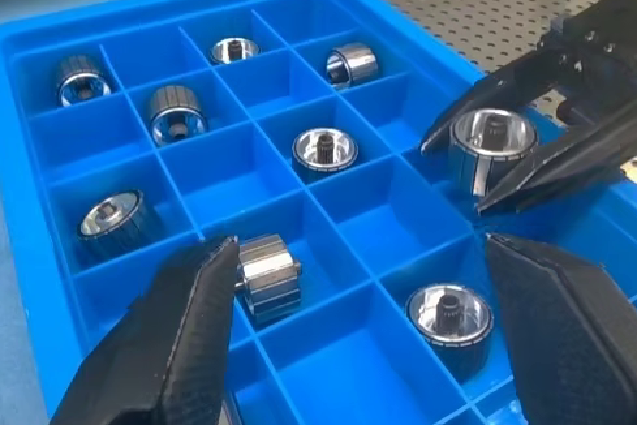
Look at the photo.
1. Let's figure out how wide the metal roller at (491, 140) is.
0.039 metres
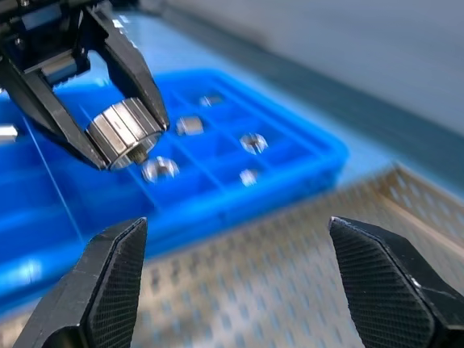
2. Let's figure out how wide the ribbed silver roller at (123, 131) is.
0.029 metres
